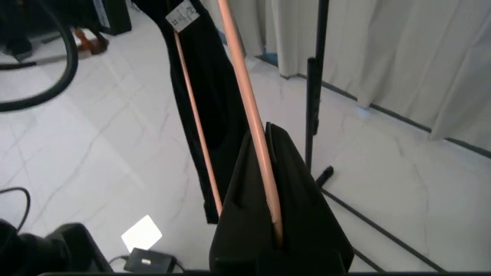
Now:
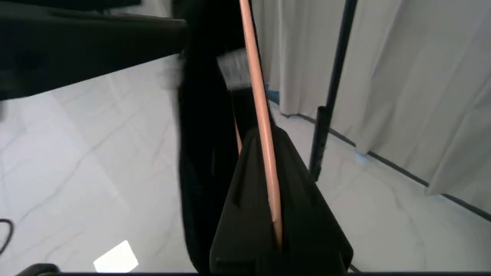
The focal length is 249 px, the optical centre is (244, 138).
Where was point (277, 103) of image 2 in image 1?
[276, 66]
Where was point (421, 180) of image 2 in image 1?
[424, 127]
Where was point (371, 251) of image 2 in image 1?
[375, 198]
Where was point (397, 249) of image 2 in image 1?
[400, 194]
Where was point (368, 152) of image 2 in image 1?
[370, 105]
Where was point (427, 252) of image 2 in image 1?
[429, 194]
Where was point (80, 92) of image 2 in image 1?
[81, 77]
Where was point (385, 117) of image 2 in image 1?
[385, 67]
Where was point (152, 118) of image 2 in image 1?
[154, 94]
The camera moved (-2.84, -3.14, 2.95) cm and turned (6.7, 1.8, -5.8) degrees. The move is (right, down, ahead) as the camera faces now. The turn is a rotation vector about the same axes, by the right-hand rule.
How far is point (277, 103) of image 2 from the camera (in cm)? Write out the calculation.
Same point in image 1: (276, 66)
Lens distortion: small
Corrected for the turn = (276, 66) rotated by (-6.7, -1.8, 5.8) degrees = (273, 100)
Parallax in x = 273 - 277 = -4 px, too small to triangulate
Estimated depth: about 188.8 cm
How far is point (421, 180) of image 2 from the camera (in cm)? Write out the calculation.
Same point in image 1: (424, 127)
Lens distortion: small
Corrected for the turn = (424, 127) rotated by (-6.7, -1.8, 5.8) degrees = (412, 174)
Parallax in x = 412 - 421 = -9 px, too small to triangulate
Estimated depth: about 129.4 cm
